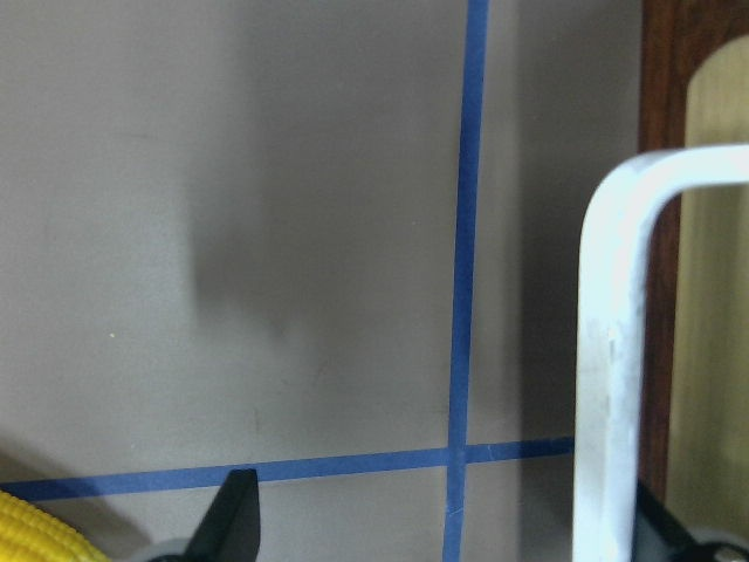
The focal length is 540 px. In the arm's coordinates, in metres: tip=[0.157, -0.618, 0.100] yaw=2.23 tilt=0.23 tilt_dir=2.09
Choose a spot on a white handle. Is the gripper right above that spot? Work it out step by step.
White handle: at (609, 350)
Spot straight below the gripper: (354, 370)
Error right in the image ≈ 0.044 m
Error up in the image ≈ 0.042 m
Image right, in the arm's axes = (cos(yaw), sin(yaw)) = (cos(2.23), sin(2.23)) = (-0.612, 0.790)
Image up, in the arm's axes = (-sin(yaw), cos(yaw)) = (-0.790, -0.612)
Move = error right · image right + error up · image up = 0.044 · (-0.612, 0.790) + 0.042 · (-0.790, -0.612) = (-0.060, 0.009) m
Target = tip + move = (0.157, -0.618) + (-0.060, 0.009) = (0.097, -0.609) m
Length of the move = √((-0.060)² + 0.009²) = 0.061 m
Lined up (within 0.02 m)? 0.061 ≥ 0.02, so no
